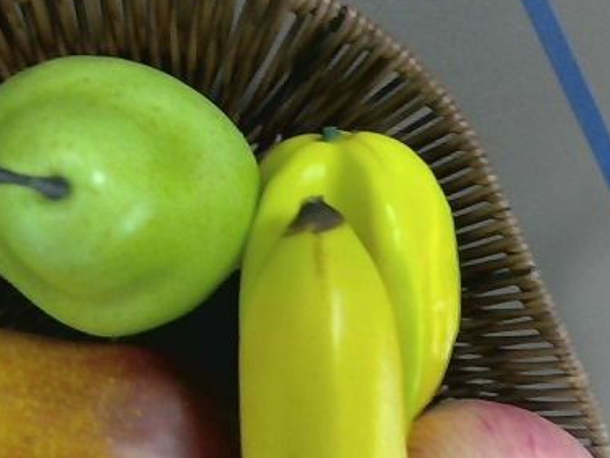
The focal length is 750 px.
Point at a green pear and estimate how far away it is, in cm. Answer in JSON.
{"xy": [107, 190], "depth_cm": 15.4}
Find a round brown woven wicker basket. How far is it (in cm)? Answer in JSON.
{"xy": [287, 57], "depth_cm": 22.4}
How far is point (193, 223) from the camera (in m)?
0.17
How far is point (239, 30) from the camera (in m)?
0.22
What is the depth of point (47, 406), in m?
0.19
